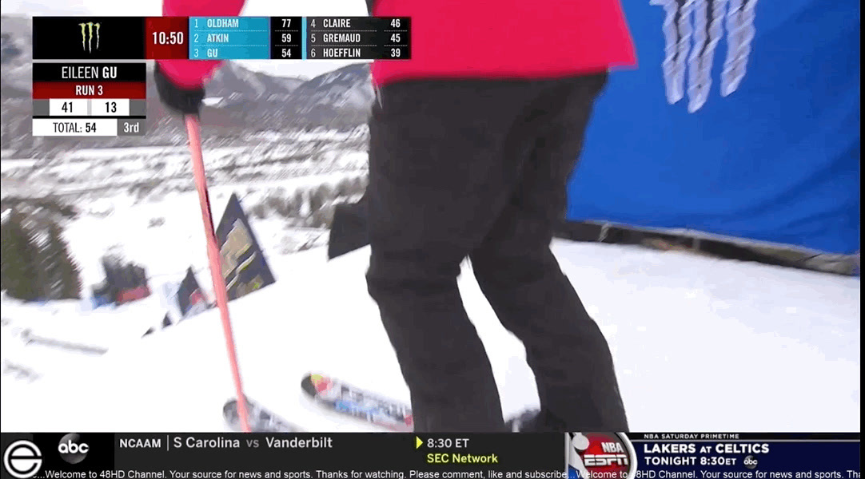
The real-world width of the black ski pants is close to 0.44 m.
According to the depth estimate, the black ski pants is 2.49 m from the camera.
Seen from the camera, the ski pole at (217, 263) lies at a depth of 2.55 m.
